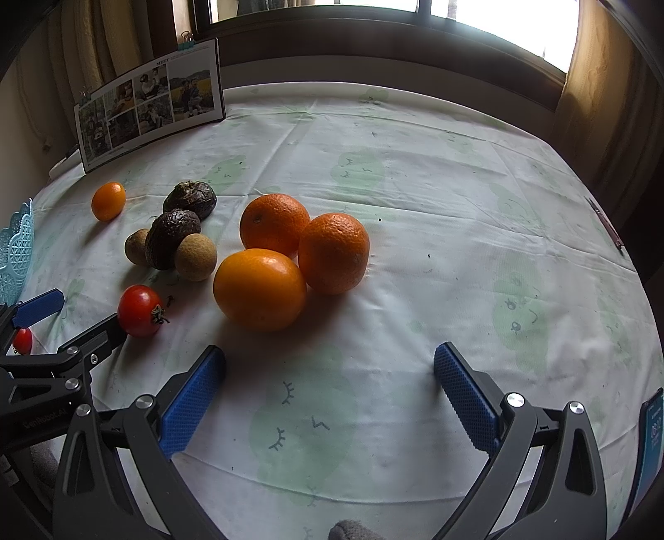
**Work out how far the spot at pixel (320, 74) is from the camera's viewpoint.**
~0.525 meters

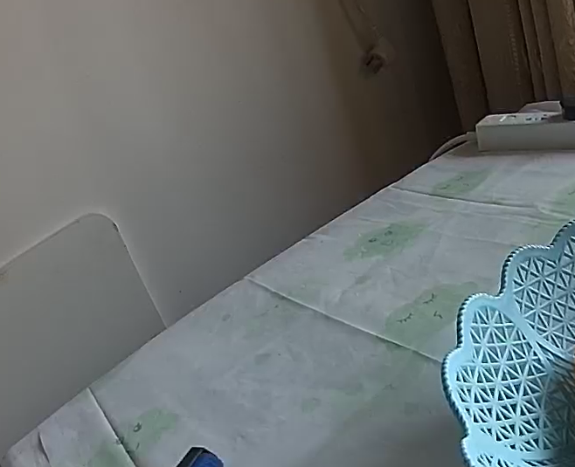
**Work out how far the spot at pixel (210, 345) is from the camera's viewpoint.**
~0.369 meters

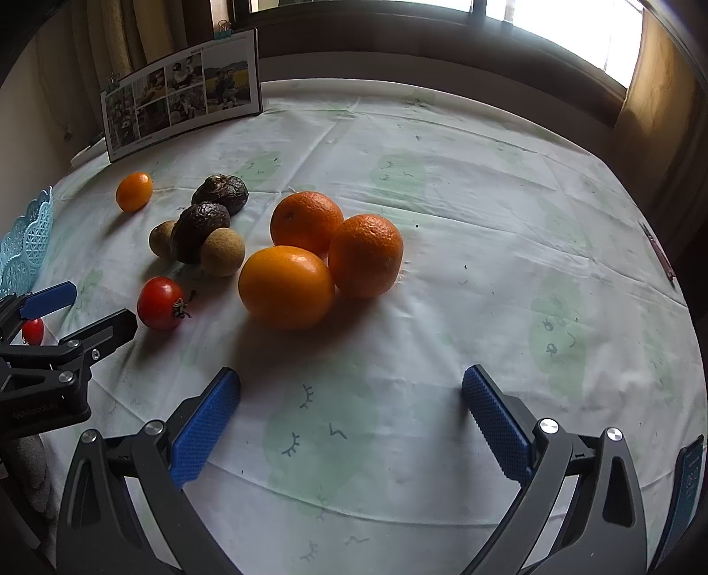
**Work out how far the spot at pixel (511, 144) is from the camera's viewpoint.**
~0.262 meters

